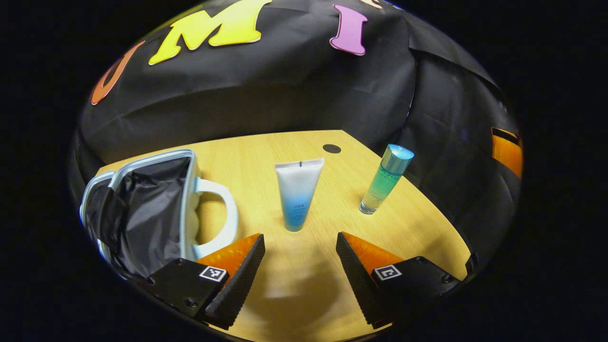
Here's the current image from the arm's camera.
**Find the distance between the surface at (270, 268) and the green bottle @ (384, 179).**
0.22 metres

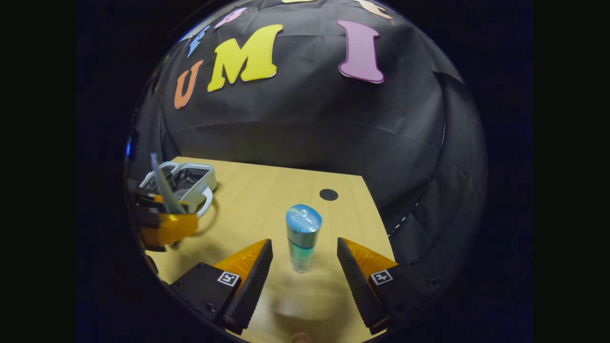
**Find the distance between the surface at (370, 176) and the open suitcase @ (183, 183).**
0.76 metres

